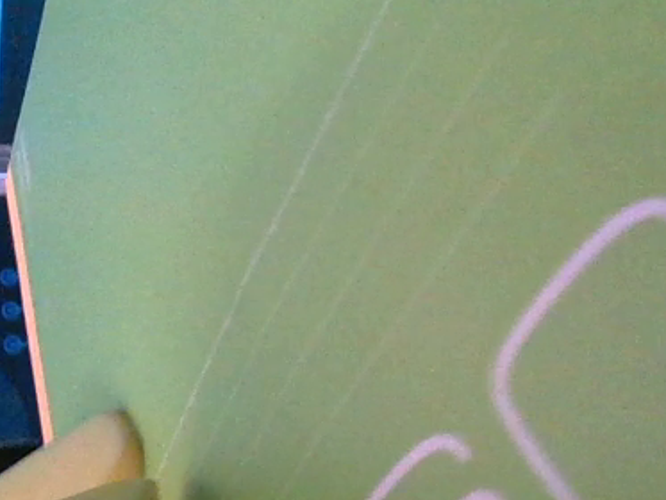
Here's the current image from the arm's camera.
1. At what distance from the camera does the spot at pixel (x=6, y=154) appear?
0.733 meters
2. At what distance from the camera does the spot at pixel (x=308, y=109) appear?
0.083 meters
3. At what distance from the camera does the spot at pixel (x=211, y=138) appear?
0.102 meters
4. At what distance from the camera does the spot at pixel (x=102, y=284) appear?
0.137 meters
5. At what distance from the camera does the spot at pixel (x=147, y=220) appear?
0.120 meters
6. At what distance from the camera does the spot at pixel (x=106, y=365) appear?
0.133 meters
